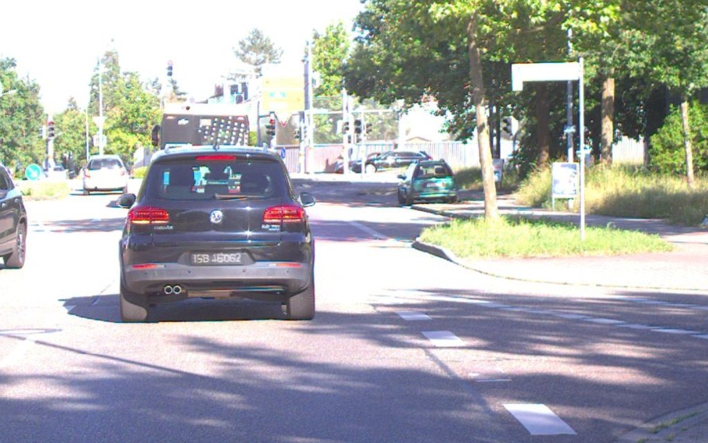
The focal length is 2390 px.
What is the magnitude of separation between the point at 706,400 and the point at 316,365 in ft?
11.9

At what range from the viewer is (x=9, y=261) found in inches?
1254

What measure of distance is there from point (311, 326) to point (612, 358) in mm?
4330

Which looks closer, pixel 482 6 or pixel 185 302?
pixel 185 302

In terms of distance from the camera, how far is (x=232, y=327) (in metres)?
22.1

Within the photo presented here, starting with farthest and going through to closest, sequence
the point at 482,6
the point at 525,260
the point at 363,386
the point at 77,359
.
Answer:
1. the point at 482,6
2. the point at 525,260
3. the point at 77,359
4. the point at 363,386

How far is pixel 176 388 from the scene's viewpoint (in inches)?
637

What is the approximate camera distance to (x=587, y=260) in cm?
3494

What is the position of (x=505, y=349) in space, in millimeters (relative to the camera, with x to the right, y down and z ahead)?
(1214, 1018, 19266)

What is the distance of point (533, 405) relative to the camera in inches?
597

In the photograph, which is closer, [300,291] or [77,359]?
[77,359]

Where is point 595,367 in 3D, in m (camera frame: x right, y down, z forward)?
(1.78, 1.07, 17.77)

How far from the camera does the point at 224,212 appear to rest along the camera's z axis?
70.5 ft

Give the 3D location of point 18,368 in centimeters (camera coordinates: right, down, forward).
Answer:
(-253, 110, 1795)

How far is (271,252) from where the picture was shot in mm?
21333

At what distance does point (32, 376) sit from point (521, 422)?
4534mm

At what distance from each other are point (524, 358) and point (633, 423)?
13.8 ft

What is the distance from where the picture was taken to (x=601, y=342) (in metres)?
19.8

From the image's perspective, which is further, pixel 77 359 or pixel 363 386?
pixel 77 359

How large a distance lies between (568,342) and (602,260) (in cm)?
1472

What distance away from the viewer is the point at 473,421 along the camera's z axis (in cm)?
1421

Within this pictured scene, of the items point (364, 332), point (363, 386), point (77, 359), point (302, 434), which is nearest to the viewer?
point (302, 434)

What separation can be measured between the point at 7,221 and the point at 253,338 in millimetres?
11319
